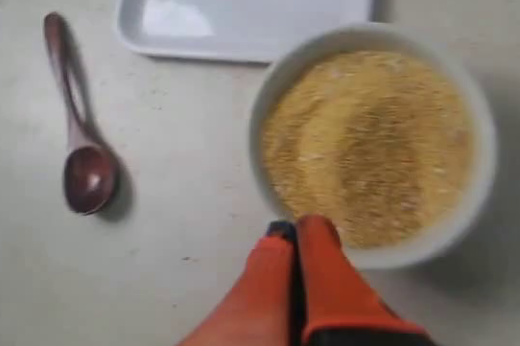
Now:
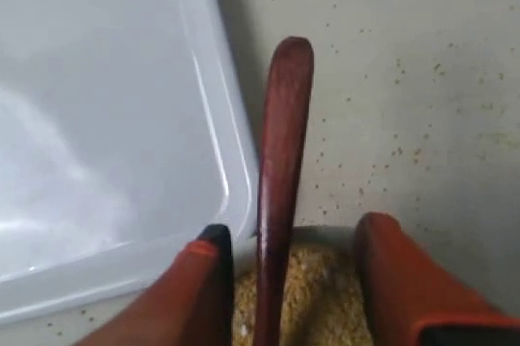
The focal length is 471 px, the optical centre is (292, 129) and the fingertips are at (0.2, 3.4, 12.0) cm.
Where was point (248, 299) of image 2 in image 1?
[351, 63]
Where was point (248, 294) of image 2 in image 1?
[351, 61]
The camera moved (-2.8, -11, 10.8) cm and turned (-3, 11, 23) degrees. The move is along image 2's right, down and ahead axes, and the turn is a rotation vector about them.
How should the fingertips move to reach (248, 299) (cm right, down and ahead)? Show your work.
Match in image 1: (351, 63)
Lens distortion: small
With the camera's turn undone = (351, 63) rotated by (3, -11, -23) degrees = (227, 38)
Shift in y = 38 - 299 = -261 px
Pixels from centre = 38 - 129 = -91 px
Depth = (focal length * move down - pixels from centre * move ahead) / shift = (471 * (-11) - (-91) * 10.8) / (-261) = (-5181 - (-982.8)) / (-261) = -4198.2 / (-261) = 16.1 cm
Right of the camera = (x - centre x) * depth / focal length = (248 - 292) * 16.1 / 471 = -1.5 cm
Down from the camera = (y - centre y) * depth / focal length = (299 - 129) * 16.1 / 471 = 5.8 cm
Offset = (right, down, depth) - fingertips = (-1.5, 5.8, 16.1) - (0.2, 3.4, 12.0) = (-1.7, 2.4, 4.1) cm
Between the fingers? no
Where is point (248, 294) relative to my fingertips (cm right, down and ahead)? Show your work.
Match in image 1: (351, 61)
Lens distortion: small
With the camera's turn undone = (351, 61) rotated by (3, -11, -23) degrees = (226, 36)
Shift in y = 36 - 294 = -258 px
Pixels from centre = 36 - 129 = -93 px
Depth = (focal length * move down - pixels from centre * move ahead) / shift = (471 * (-11) - (-93) * 10.8) / (-258) = (-5181 - (-1004.4)) / (-258) = -4176.6 / (-258) = 16.2 cm
Right of the camera = (x - centre x) * depth / focal length = (248 - 292) * 16.2 / 471 = -1.5 cm
Down from the camera = (y - centre y) * depth / focal length = (294 - 129) * 16.2 / 471 = 5.7 cm
Offset = (right, down, depth) - fingertips = (-1.5, 5.7, 16.2) - (0.2, 3.4, 12.0) = (-1.7, 2.3, 4.2) cm
Between the fingers? no
